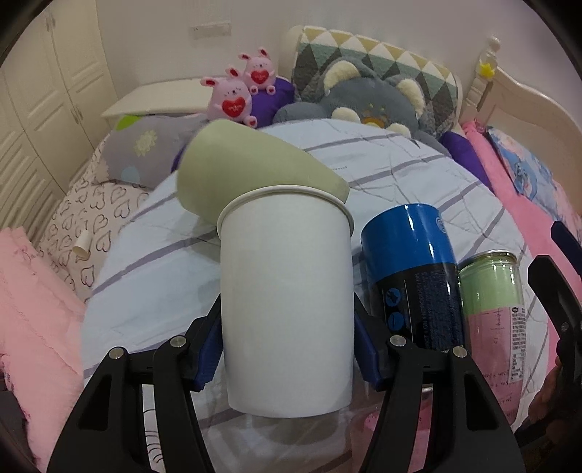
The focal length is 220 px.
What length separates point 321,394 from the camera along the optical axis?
0.222 ft

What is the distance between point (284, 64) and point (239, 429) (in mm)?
976

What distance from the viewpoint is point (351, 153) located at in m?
0.23

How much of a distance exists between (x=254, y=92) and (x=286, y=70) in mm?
242

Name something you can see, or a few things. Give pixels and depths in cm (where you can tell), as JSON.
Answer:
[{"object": "green-and-pink jar", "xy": [491, 309]}, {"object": "white paper cup", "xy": [287, 306], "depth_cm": 7.6}, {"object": "pale green cup", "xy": [247, 171], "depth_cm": 12.3}]

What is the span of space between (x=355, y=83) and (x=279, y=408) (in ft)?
2.60

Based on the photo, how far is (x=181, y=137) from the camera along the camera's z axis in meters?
0.68

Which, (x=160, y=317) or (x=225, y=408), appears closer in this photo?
(x=225, y=408)

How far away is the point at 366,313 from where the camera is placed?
9.2 cm

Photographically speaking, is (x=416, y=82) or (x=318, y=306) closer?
(x=318, y=306)

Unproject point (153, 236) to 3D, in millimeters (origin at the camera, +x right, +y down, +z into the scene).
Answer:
(-112, -3, 167)

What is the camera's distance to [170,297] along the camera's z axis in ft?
0.47

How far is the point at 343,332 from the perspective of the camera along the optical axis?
8.1 centimetres

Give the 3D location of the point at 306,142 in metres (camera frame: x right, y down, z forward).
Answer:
(0.023, -0.110, 0.237)

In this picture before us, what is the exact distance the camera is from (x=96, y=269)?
567 millimetres

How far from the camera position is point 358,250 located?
0.17 m

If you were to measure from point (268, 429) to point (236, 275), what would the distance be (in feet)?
0.35

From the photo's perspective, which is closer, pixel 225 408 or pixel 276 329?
pixel 276 329
